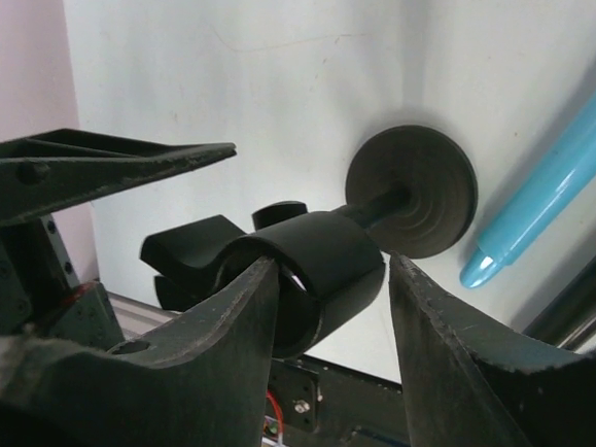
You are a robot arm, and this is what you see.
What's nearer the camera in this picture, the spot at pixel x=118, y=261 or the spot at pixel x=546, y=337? the spot at pixel x=546, y=337
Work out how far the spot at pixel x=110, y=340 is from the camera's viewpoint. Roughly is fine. I'd say 225 mm.
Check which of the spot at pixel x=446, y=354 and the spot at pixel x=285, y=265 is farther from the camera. I think the spot at pixel x=285, y=265.
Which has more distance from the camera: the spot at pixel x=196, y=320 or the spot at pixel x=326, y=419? The spot at pixel x=326, y=419 is further.
